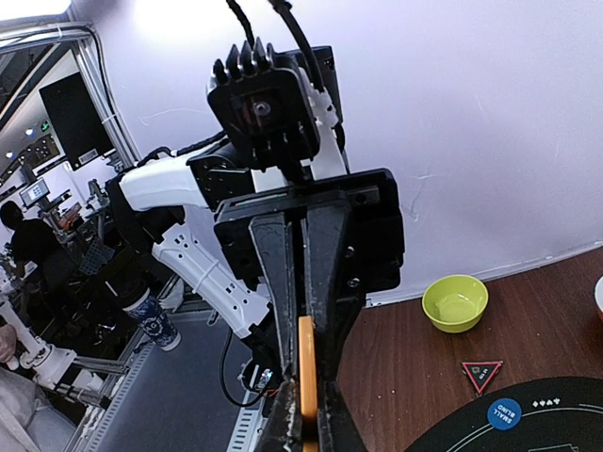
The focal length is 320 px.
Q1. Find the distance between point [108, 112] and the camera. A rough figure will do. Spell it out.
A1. fifty-seven centimetres

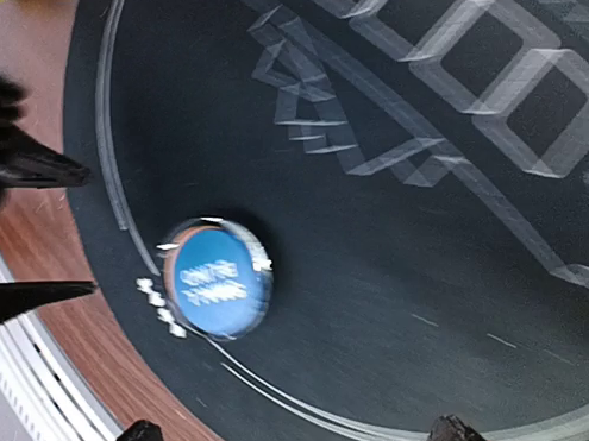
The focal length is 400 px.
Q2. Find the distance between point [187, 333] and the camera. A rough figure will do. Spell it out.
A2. twenty-one centimetres

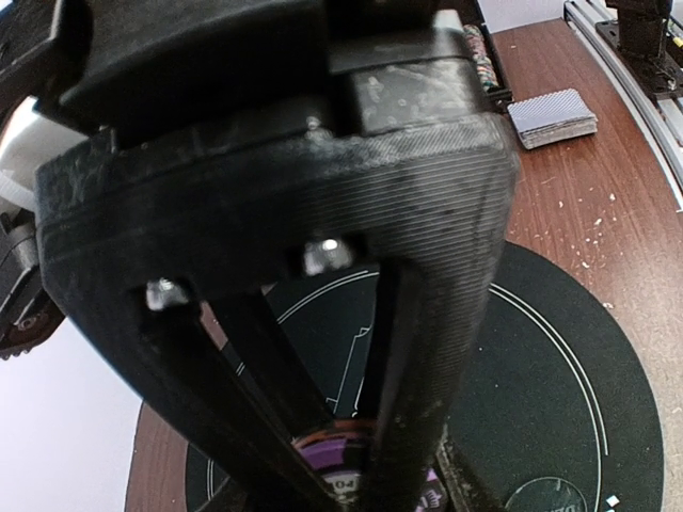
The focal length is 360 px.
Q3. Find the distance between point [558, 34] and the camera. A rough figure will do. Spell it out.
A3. forty-one centimetres

